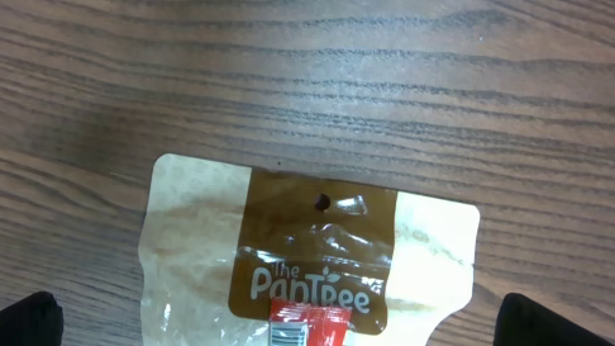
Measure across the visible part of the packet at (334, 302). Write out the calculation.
True size ≈ 14.1 cm
Edge pixels: (143, 272), (440, 319)
Size in pixels = √((440 − 143)² + (319 − 272)²) = 301 px
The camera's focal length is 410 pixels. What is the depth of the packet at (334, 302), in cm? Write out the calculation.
Distance from the camera = focal length × true size ÷ size in pixels = 410 × 14.1 ÷ 301 = 19.2 cm
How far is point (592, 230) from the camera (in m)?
0.208
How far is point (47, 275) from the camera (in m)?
0.196
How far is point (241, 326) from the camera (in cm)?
17.7
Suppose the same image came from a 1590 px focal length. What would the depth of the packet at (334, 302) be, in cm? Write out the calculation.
Distance from the camera = focal length × true size ÷ size in pixels = 1590 × 14.1 ÷ 301 = 74.5 cm
